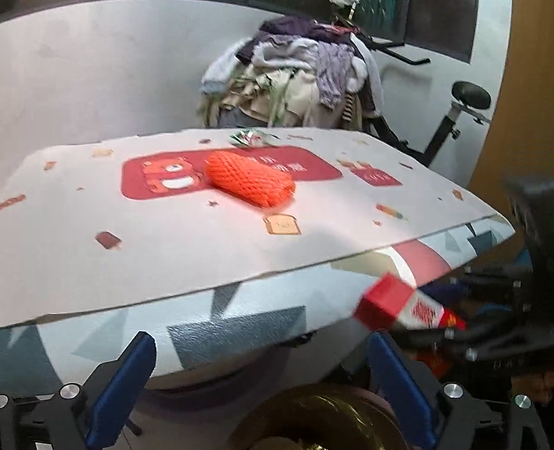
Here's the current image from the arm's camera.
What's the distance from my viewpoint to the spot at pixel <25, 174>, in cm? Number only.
37.5
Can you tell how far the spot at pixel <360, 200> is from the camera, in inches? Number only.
16.8
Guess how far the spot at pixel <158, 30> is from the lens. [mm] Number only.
937
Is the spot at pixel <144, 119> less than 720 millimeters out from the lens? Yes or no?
no
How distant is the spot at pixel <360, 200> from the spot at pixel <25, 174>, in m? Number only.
0.610
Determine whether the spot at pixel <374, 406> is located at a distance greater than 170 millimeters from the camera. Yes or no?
yes
